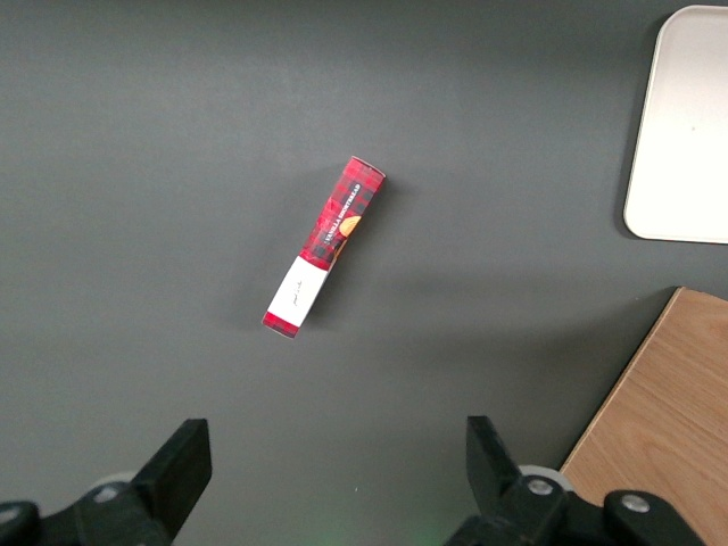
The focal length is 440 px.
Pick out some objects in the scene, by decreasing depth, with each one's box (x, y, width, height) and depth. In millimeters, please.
white tray: [624, 6, 104, 237]; 540 mm
brown wooden board: [562, 288, 166, 257]; 506 mm
red and white box: [263, 157, 121, 181]; 456 mm

